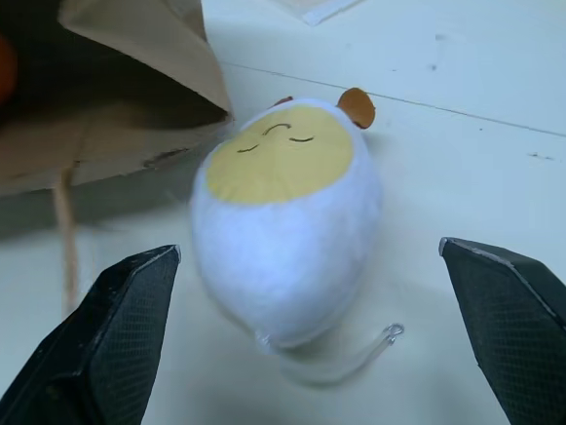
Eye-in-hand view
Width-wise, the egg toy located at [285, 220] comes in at 6.6 cm.
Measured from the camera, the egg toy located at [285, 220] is 11.3 cm away.
